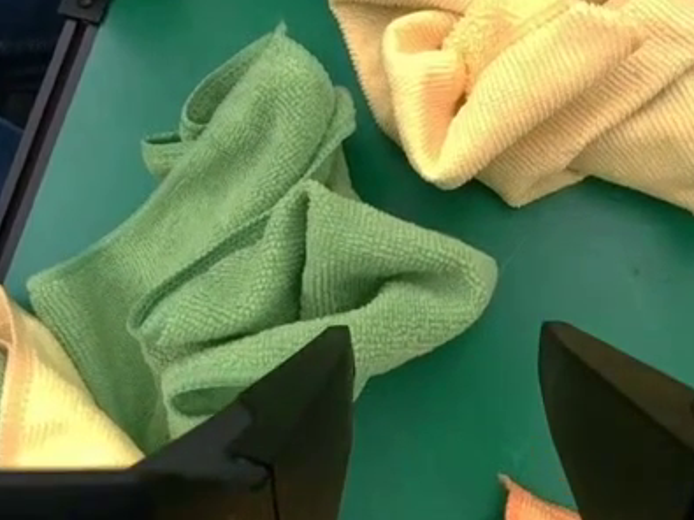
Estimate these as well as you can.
> So how far away from us is the green tray located at column 672, row 299 in this picture?
220 millimeters
> Estimate the distance from the camera to the surface at column 259, row 162.
211 millimeters
> Please report the distance between the lens and the surface at column 515, row 57.
175 millimeters
> Looking at this photo, what's the depth of the surface at column 657, row 482?
65 millimeters
> If I'm looking through this camera, how far away is the surface at column 355, row 252?
178 millimeters
